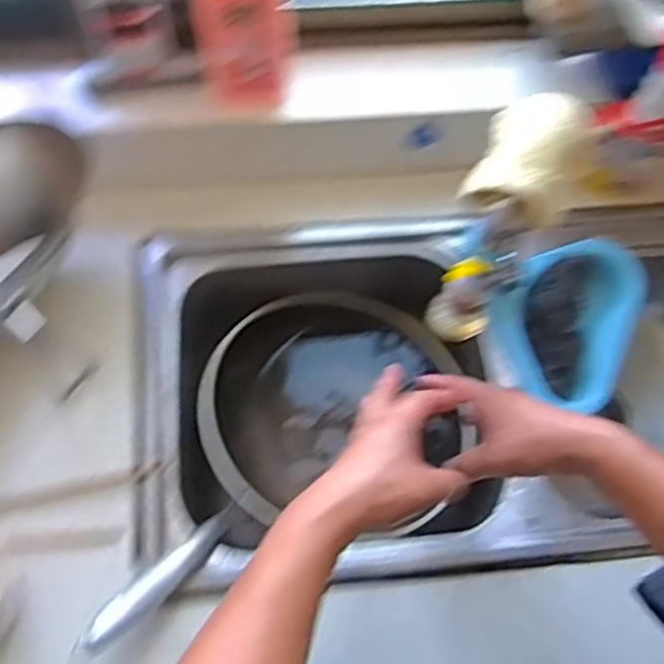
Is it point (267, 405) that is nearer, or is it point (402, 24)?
point (402, 24)

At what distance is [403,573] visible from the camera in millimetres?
741

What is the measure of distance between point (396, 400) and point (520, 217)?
6.94 inches

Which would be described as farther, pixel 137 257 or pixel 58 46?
pixel 137 257

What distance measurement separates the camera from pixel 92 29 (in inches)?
30.04

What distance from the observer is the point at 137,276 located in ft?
2.782

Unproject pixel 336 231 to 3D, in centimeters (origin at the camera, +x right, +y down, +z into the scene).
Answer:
(0.6, -12.6, 89.7)

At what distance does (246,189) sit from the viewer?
0.888m

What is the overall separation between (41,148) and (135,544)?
394 mm

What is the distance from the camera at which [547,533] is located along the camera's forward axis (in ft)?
2.453

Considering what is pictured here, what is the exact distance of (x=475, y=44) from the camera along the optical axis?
2.667 ft

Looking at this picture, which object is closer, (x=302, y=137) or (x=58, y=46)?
(x=58, y=46)

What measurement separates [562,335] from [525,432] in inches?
12.42

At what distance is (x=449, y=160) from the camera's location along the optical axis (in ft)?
2.819

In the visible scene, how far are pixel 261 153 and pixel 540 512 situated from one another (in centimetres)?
52.5

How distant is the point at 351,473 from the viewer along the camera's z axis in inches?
19.01

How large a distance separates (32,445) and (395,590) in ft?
1.353

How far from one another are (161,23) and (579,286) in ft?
1.860

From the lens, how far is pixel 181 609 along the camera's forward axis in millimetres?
721

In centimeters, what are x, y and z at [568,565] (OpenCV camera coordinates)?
(24.3, 23.9, 73.3)

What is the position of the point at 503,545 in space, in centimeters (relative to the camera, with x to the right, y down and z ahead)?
(18.0, 22.4, 75.0)
